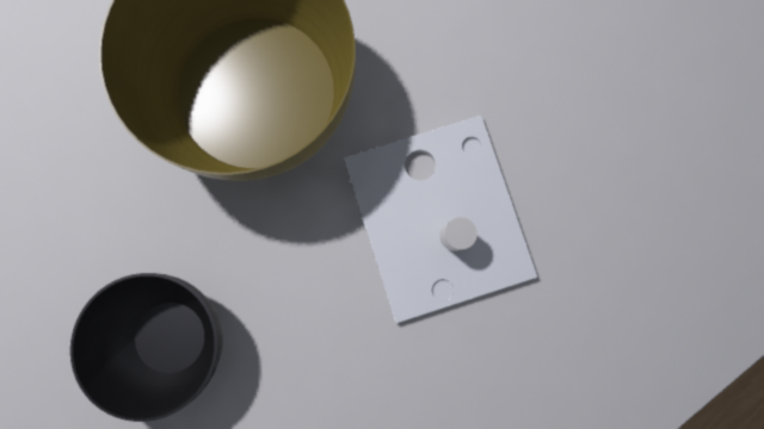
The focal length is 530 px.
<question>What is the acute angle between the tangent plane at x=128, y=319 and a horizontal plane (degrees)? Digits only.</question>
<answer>44</answer>
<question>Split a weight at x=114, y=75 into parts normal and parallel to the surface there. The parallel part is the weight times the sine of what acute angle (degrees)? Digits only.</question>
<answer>88</answer>
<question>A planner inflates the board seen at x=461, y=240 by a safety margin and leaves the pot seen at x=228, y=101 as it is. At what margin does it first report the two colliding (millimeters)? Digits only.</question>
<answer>28</answer>
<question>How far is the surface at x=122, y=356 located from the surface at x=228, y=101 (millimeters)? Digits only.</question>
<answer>282</answer>
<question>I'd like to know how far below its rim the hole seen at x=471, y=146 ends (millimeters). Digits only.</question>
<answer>5</answer>
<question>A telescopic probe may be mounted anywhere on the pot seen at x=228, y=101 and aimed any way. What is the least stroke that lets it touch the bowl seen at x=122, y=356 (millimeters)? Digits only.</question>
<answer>98</answer>
